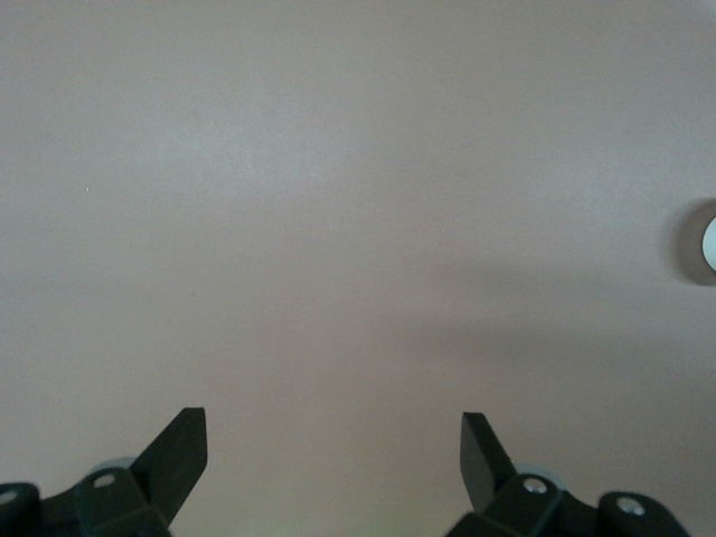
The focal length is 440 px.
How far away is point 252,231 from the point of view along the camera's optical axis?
60.9cm

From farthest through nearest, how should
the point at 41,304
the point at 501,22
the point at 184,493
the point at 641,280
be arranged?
the point at 41,304 → the point at 641,280 → the point at 501,22 → the point at 184,493

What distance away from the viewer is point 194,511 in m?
0.679

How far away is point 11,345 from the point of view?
65.1 centimetres

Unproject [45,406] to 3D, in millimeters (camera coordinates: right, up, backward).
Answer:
(-489, -206, -664)

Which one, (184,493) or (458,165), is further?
(458,165)

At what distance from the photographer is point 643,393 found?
0.610 metres

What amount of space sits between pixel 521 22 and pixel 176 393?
70.5cm

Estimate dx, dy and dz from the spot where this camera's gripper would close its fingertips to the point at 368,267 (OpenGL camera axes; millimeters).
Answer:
(20, 70, -442)

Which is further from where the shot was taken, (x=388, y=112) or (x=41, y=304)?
(x=41, y=304)

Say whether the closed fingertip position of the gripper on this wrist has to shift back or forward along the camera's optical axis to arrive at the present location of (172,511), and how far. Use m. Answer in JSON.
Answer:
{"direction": "back", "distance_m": 0.039}

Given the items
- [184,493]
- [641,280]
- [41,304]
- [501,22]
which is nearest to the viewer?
[184,493]

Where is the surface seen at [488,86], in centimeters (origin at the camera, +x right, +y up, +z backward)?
(16.6, 24.5, -56.5)

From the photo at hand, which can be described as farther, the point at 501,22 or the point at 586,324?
the point at 586,324

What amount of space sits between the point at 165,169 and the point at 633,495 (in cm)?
63.5

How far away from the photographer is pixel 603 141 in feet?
1.862

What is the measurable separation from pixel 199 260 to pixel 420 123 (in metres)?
0.360

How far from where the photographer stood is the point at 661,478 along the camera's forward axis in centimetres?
62.5

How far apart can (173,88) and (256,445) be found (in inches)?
20.75

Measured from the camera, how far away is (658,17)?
54.3 centimetres

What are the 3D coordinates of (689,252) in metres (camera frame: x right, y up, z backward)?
(0.444, 0.028, -0.580)

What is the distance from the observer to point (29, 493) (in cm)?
10.7

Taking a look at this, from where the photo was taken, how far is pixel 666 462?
24.46 inches

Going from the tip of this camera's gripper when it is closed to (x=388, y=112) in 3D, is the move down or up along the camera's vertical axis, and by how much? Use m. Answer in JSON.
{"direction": "up", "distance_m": 0.276}

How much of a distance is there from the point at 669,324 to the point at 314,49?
0.611m

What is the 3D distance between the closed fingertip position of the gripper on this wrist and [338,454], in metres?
0.531

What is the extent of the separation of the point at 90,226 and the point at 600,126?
718 mm
